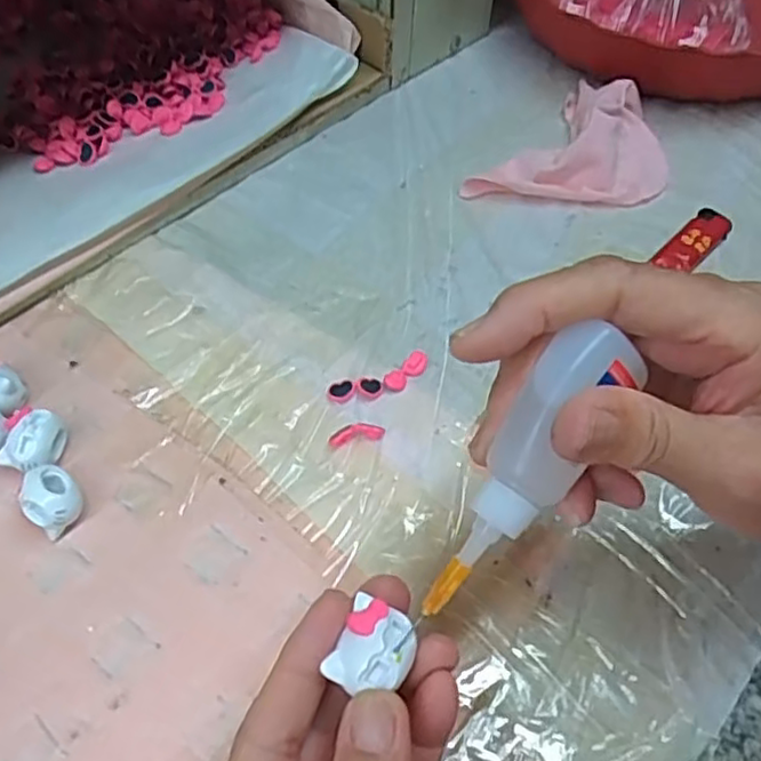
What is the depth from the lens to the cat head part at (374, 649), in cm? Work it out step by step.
Edges: (393, 607), (349, 695)
Physical size across the line of sight ≈ 2.7 cm
Size in the image = √((393 − 349)² + (695 − 607)²) = 98 px
Focal length ≈ 740 px
Distance = focal length × physical size ÷ size in the image = 740 × 2.7 ÷ 98 = 20.4 cm
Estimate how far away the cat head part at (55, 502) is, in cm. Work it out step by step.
Edges: (24, 473), (75, 523)
Physical size across the line of sight ≈ 2.7 cm
Size in the image = √((75 − 24)² + (523 − 473)²) = 71 px
Distance = focal length × physical size ÷ size in the image = 740 × 2.7 ÷ 71 = 28.1 cm
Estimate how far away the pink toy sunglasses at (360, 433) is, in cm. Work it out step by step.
Edges: (328, 441), (384, 429)
Physical size across the line of sight ≈ 2.4 cm
Size in the image = √((384 − 328)² + (441 − 429)²) = 57 px
Distance = focal length × physical size ÷ size in the image = 740 × 2.4 ÷ 57 = 31.2 cm
